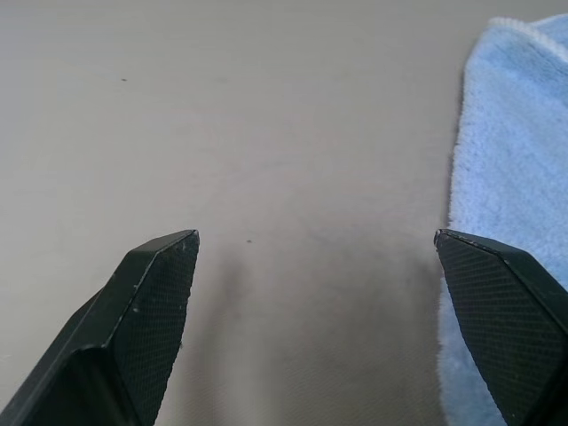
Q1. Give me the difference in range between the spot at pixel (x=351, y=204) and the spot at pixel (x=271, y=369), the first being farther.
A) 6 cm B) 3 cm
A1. B)

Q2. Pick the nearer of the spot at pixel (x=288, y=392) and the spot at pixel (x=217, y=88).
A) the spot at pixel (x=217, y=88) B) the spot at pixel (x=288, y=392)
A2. B)

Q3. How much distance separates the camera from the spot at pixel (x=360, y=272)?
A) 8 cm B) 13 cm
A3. B)

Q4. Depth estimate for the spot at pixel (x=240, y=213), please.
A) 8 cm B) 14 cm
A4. B)

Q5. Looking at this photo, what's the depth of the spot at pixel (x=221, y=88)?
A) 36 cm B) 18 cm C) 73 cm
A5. B)

